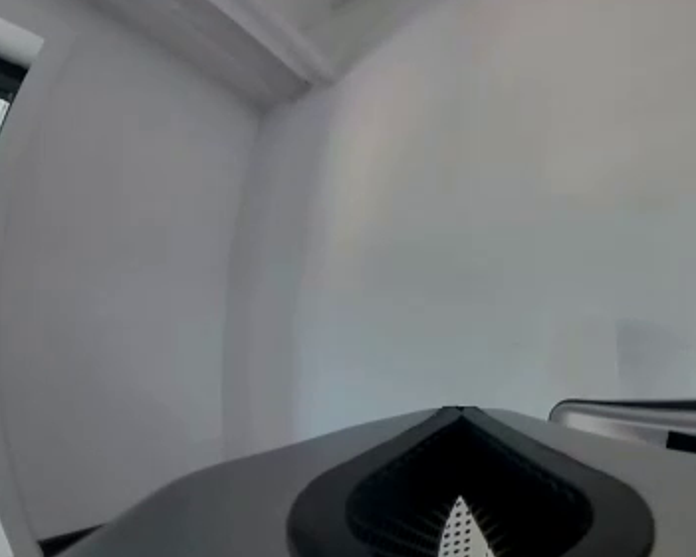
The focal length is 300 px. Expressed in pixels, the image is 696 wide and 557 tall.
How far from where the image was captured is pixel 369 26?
3.694 feet

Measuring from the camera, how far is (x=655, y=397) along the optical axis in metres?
0.42

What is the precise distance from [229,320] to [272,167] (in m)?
0.72

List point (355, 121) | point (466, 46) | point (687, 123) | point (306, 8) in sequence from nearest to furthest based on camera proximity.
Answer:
point (687, 123), point (466, 46), point (355, 121), point (306, 8)

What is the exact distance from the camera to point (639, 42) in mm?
439

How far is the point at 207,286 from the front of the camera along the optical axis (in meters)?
1.41

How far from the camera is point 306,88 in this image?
1.31 m

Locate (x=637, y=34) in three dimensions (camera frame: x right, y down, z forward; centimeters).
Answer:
(78.7, -75.3, 44.0)

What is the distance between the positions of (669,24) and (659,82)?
0.27 meters

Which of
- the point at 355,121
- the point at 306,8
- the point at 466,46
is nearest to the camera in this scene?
the point at 466,46

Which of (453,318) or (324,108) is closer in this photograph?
(453,318)

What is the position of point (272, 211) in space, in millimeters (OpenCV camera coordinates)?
(-328, -282, 1320)

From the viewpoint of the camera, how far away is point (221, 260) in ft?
4.76

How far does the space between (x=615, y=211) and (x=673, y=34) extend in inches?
25.96

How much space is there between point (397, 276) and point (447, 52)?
814 millimetres

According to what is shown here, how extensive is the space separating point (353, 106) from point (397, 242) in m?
0.61

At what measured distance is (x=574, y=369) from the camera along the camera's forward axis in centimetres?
44.2

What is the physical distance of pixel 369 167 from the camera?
1003 mm

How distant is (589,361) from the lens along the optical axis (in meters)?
0.42

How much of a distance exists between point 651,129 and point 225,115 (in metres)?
1.68

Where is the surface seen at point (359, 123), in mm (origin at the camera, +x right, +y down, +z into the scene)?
(18, -574, 1061)

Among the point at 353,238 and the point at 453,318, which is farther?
the point at 353,238

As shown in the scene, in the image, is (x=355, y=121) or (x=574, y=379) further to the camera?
(x=355, y=121)
